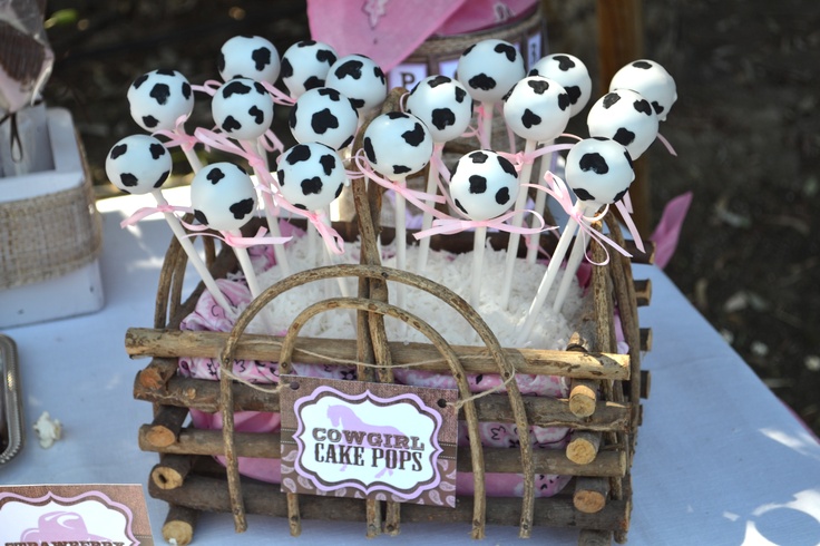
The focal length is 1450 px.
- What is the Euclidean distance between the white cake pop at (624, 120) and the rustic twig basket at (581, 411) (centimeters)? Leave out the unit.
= 16.2
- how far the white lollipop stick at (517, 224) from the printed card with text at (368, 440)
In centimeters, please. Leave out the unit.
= 16.9
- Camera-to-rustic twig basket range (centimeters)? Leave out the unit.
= 80.4
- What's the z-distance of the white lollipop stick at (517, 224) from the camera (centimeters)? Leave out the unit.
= 88.7
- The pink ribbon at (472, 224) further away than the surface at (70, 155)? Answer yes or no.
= no
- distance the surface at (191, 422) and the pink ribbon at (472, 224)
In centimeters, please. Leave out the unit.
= 22.1
